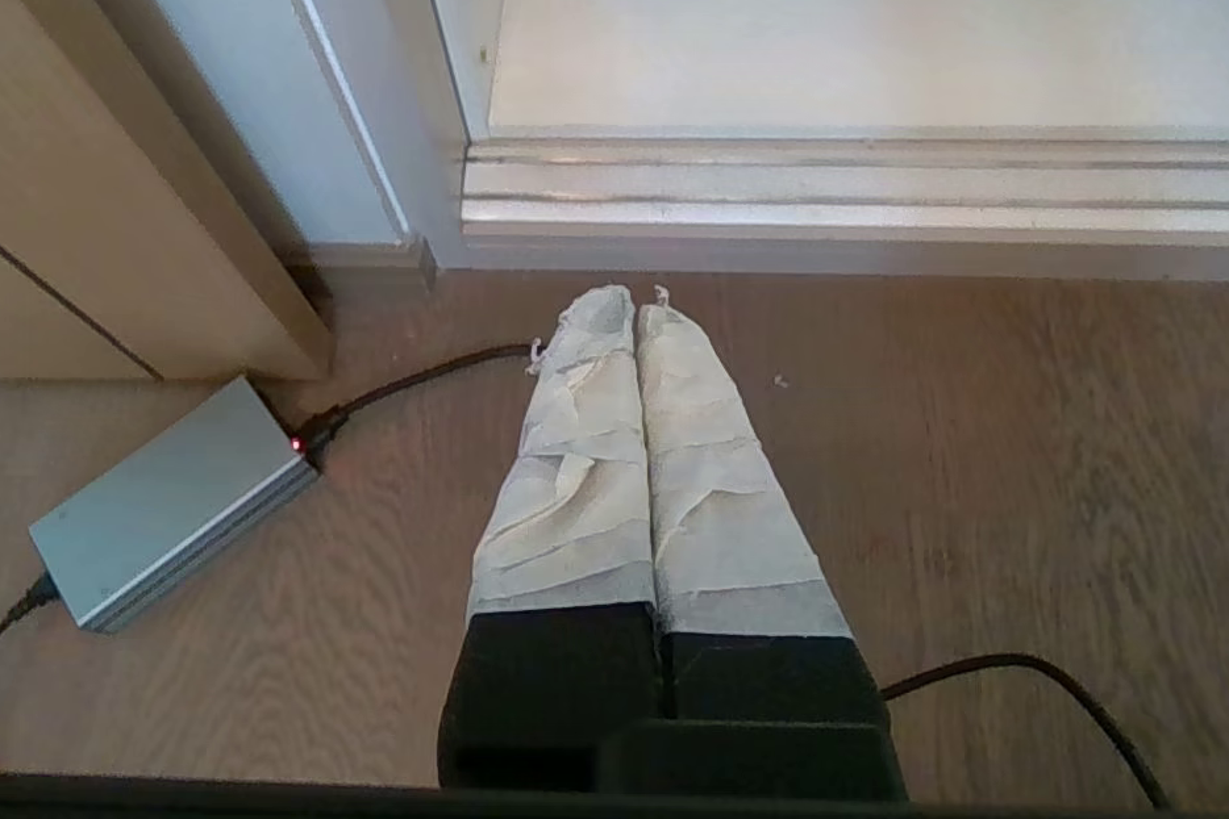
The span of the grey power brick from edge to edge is 10.8 centimeters.
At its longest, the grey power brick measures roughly 21.3 centimeters.
